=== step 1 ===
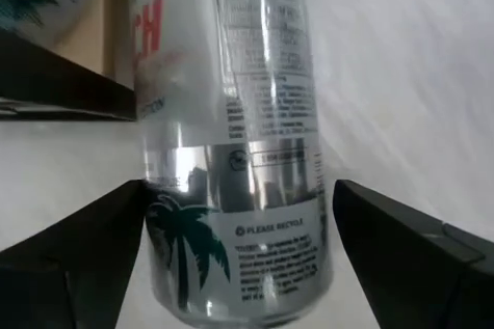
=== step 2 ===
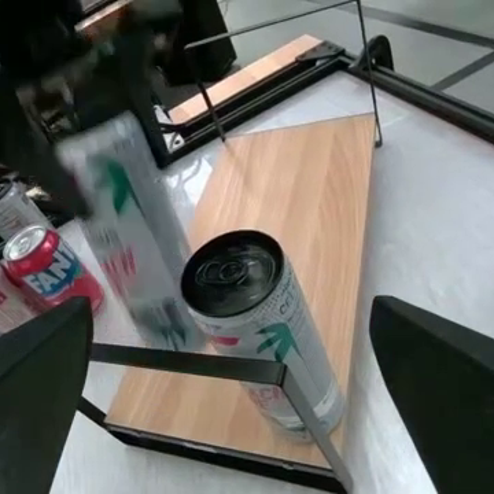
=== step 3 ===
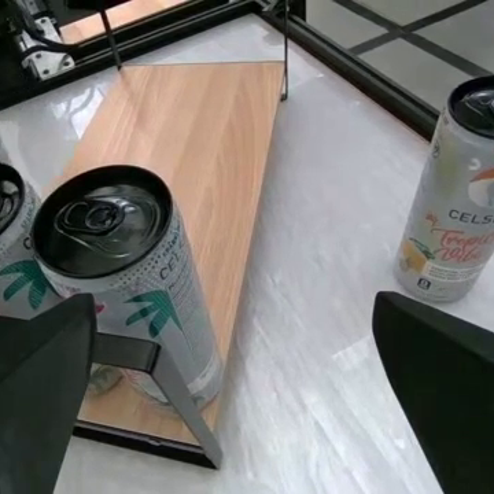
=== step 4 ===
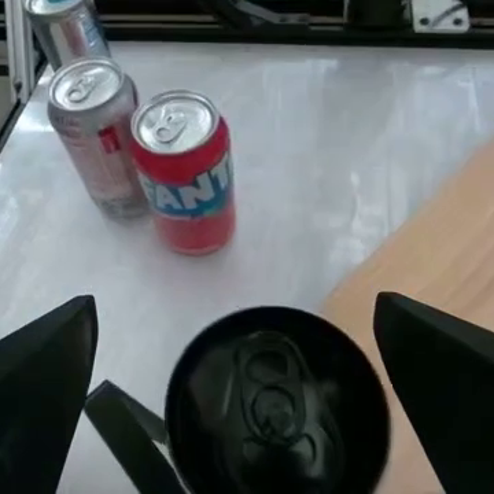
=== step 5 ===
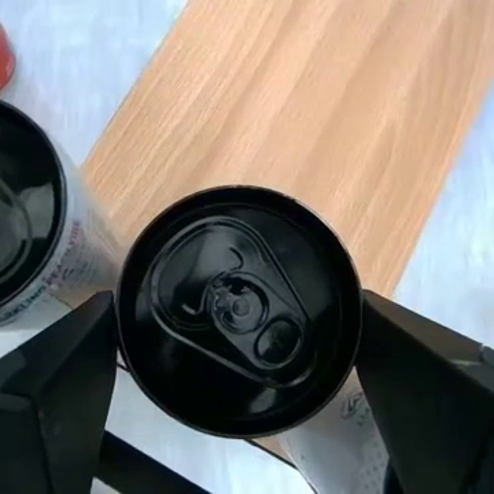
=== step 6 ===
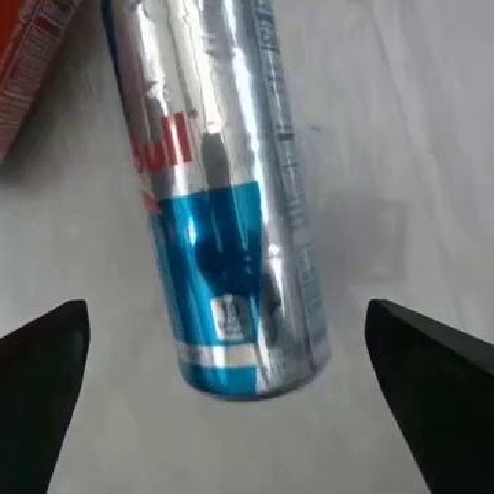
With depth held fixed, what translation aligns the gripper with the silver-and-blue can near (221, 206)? left: 0.2 cm / up: 2.0 cm
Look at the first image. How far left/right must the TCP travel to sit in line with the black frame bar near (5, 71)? left: 4.5 cm
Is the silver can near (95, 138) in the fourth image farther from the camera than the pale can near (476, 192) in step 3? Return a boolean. true
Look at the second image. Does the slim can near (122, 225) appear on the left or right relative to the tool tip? left
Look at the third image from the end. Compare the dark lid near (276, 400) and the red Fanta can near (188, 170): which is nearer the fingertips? the dark lid
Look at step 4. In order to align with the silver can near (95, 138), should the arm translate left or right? left
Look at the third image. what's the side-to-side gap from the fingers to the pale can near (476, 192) right: 14.8 cm
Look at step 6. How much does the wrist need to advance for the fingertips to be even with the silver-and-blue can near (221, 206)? about 3.1 cm
